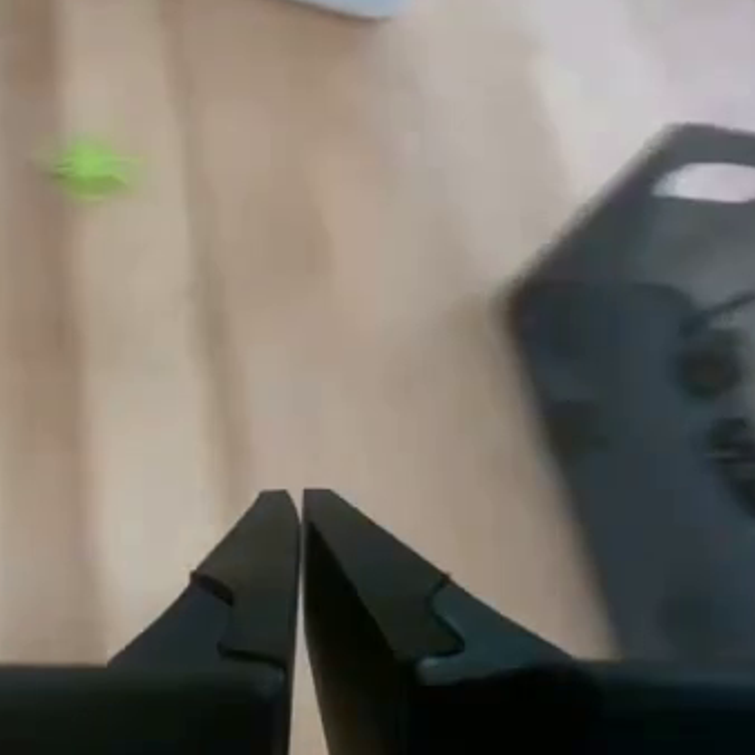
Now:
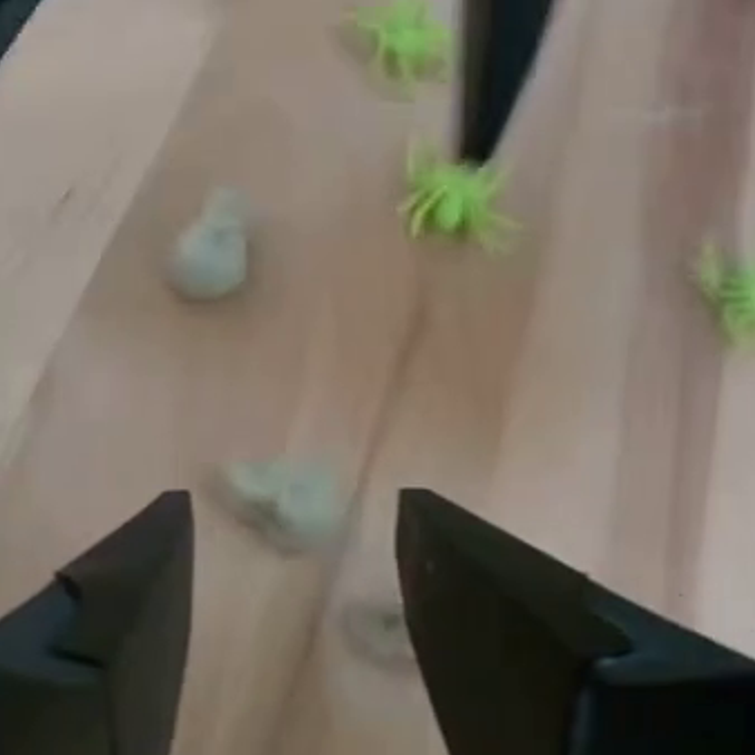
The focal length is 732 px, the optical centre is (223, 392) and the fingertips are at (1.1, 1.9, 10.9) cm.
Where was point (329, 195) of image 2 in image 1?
out of view
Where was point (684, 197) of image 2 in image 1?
[19, 107]
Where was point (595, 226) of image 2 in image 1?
out of view
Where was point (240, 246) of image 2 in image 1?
out of view
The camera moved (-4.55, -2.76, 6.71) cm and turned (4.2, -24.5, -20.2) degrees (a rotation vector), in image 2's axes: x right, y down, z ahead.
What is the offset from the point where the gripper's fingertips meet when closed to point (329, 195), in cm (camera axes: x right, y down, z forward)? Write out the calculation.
Same point in image 1: out of view, so can't triangulate
Estimated depth ≈ 17.1 cm
Right of the camera = (x - centre x) · depth / focal length = (329 - 223) · 17.1 / 732 = 2.5 cm
Down from the camera = (y - centre y) · depth / focal length = (195 - 392) · 17.1 / 732 = -4.6 cm
From the fingertips = (right, down, depth) - fingertips = (2.5, -4.6, 17.1) - (1.1, 1.9, 10.9) = (1.4, -6.5, 6.2) cm
If I closed now, would that point be between the fingertips? no
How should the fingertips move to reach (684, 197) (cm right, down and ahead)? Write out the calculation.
Same point in image 1: (19, 107)
Lens distortion: small
With the camera's turn undone = (19, 107) rotated by (-4.2, 24.5, 20.2) degrees = (432, 170)
Parallax in x = 432 - 684 = -252 px
Pixels from centre = 432 - 223 = 209 px
Depth = (focal length · move right - pixels from centre · move ahead) / parallax = (732 · (-4.55) - 209 · 6.71) / (-252) = (-3330.6 - 1402.39) / (-252) = -4732.99 / (-252) = 18.8 cm
Right of the camera ≈ 12.0 cm
Down from the camera ≈ -5.1 cm
From the fingertips = (right, down, depth) - fingertips = (12.0, -5.1, 18.8) - (1.1, 1.9, 10.9) = (10.9, -7.0, 7.9) cm
If I closed now, would that point be between the fingertips? no
